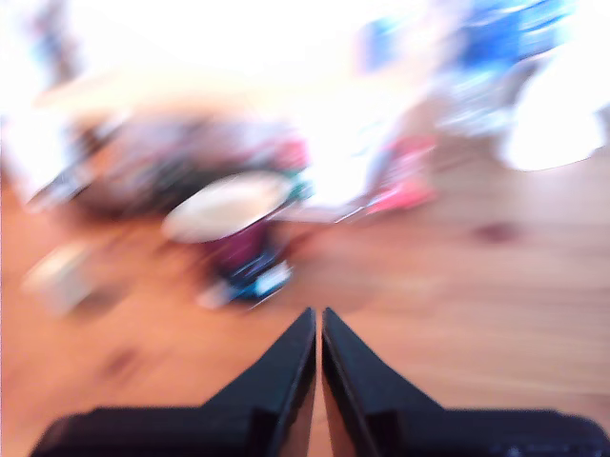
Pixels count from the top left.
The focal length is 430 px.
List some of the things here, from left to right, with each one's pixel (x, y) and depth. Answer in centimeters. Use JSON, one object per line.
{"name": "blue and white object", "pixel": [386, 29], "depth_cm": 43.6}
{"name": "red plastic package", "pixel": [405, 182], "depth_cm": 49.2}

